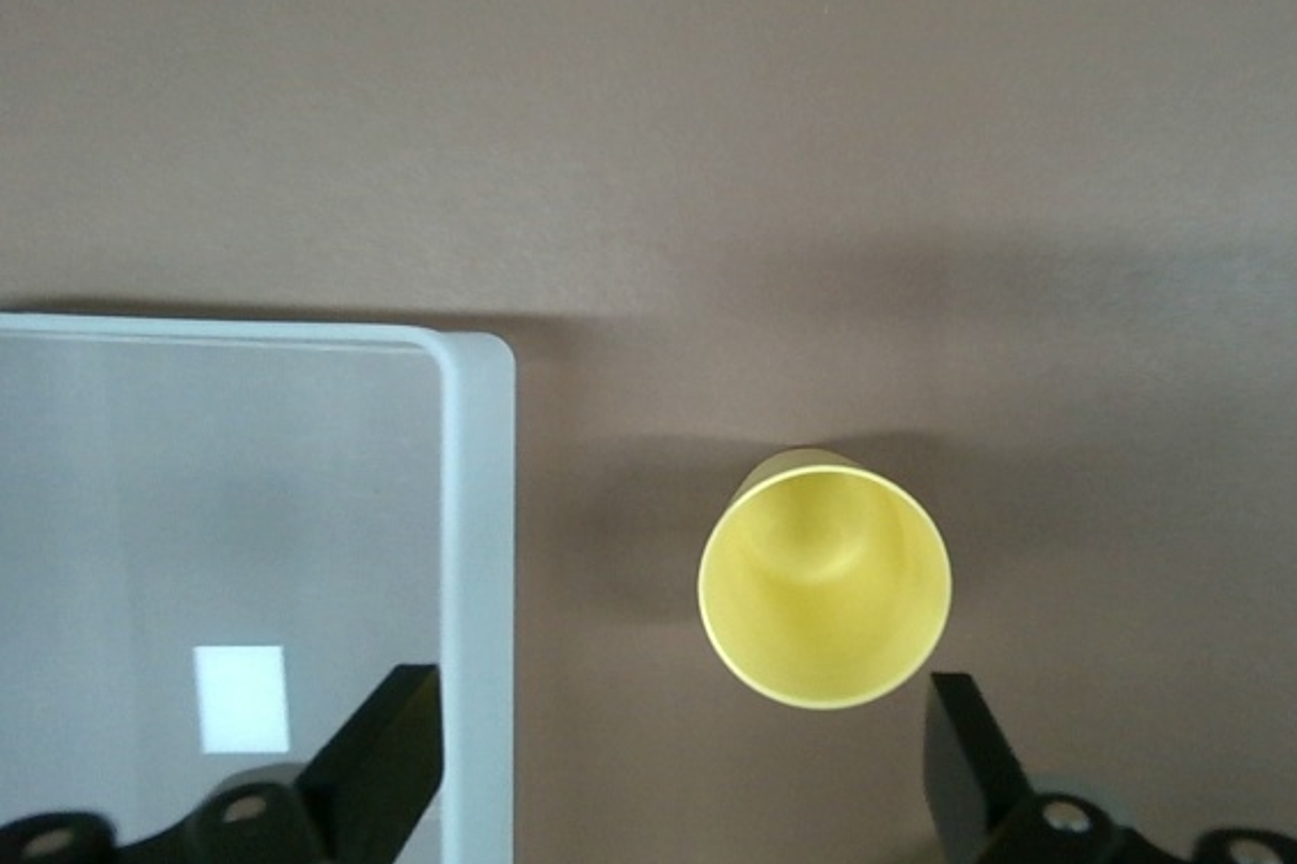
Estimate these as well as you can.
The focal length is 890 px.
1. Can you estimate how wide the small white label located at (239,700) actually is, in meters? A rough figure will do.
0.04 m
